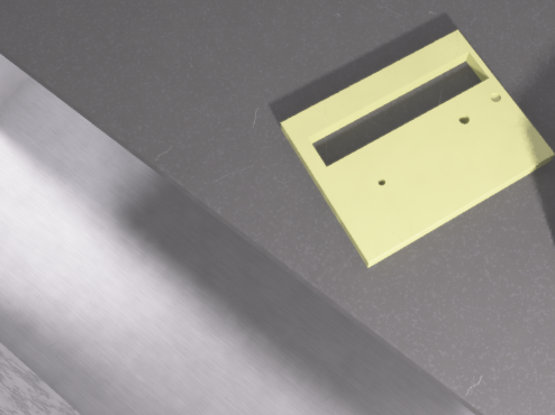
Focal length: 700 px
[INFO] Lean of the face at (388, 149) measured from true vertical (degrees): 90
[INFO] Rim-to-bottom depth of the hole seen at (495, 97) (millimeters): 4
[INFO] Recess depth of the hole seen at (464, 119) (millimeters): 11
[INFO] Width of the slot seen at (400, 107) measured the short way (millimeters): 33
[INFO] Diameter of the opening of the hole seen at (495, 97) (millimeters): 10
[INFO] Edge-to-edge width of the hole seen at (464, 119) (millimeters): 10
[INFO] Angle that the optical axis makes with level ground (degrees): 70
